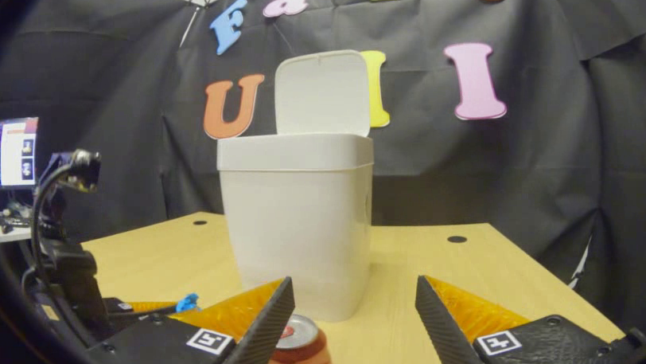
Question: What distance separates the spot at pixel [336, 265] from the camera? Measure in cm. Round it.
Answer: 32 cm

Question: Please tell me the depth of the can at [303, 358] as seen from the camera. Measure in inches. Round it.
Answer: 6 in

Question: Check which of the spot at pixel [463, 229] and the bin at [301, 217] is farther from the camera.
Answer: the spot at pixel [463, 229]

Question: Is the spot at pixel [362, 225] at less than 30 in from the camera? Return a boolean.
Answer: true

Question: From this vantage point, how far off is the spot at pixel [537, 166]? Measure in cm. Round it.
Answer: 57 cm

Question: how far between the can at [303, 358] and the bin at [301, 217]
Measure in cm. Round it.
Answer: 19 cm

